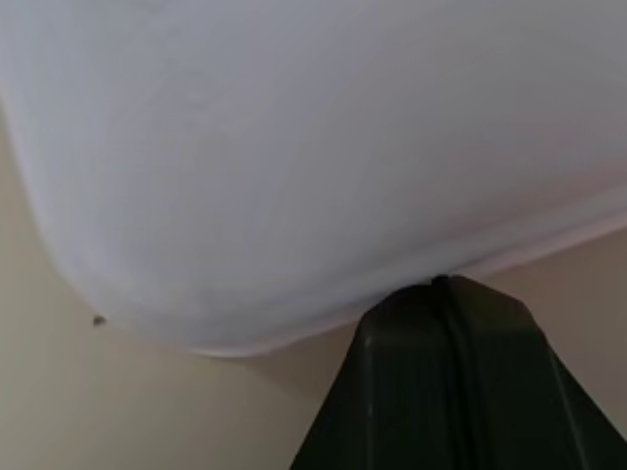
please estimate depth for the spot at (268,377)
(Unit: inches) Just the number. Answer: 3.4
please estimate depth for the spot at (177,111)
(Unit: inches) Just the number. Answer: 3.2
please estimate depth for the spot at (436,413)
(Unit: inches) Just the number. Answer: 2.6
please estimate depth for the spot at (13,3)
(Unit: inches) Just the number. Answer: 3.3
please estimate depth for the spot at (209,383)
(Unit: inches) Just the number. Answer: 3.4
